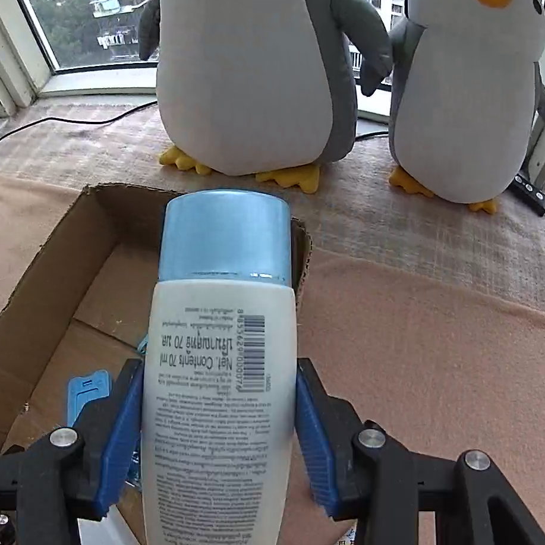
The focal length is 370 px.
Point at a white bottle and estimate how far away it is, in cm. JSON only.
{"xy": [218, 396], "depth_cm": 8.9}
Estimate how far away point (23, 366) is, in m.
0.223
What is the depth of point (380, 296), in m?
0.241
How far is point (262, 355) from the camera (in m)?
0.094
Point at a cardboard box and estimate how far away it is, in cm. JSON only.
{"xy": [37, 301], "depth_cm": 22.6}
